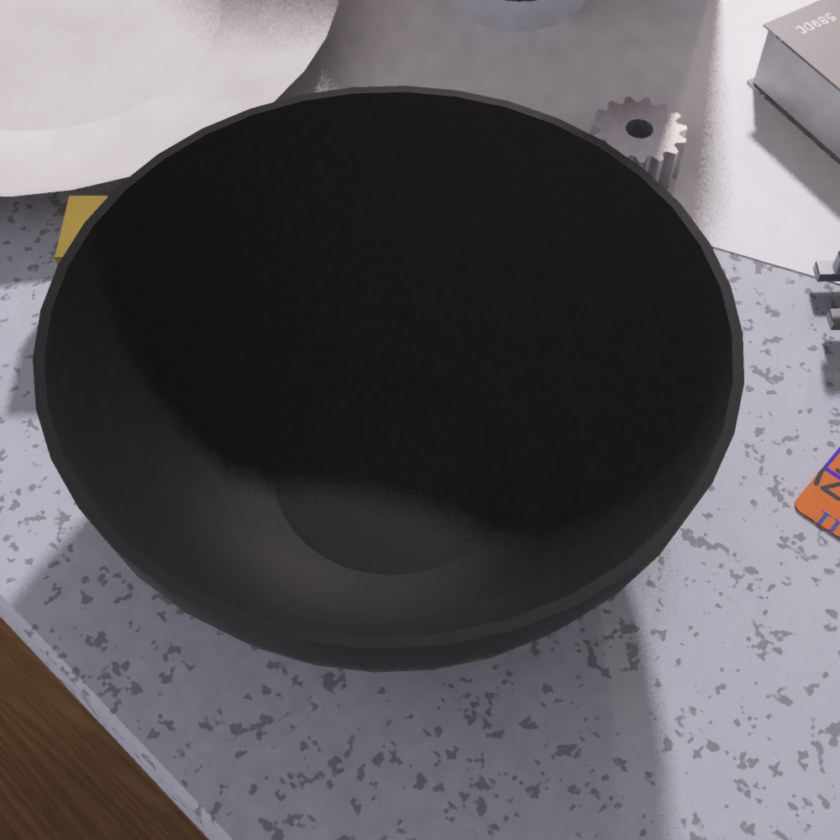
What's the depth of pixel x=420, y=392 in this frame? It's 41.0 cm away.
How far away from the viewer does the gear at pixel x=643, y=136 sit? It's 47.0 cm away.
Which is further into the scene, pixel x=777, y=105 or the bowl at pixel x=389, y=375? It's pixel x=777, y=105.
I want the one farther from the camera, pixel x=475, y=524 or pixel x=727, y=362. Pixel x=475, y=524 is further.
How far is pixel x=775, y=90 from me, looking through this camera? 49.3 cm, roughly.
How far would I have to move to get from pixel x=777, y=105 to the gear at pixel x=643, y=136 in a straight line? Straight line: 6.6 cm.
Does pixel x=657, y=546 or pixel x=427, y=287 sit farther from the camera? Probably pixel x=427, y=287.
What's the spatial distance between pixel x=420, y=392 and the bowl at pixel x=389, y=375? Roughly 1.3 cm.
